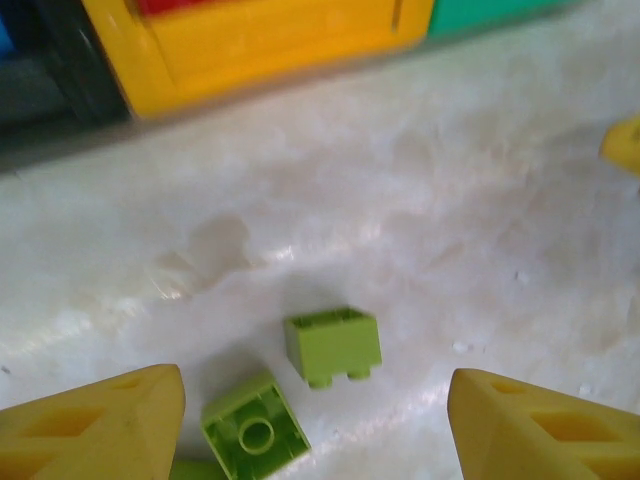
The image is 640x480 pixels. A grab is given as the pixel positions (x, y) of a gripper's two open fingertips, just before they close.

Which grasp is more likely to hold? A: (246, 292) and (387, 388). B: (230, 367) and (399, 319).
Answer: A

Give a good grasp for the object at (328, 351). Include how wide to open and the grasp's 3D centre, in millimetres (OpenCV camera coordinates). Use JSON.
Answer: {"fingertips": [[317, 288], [331, 394]], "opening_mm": 47, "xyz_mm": [5, 43, 171]}

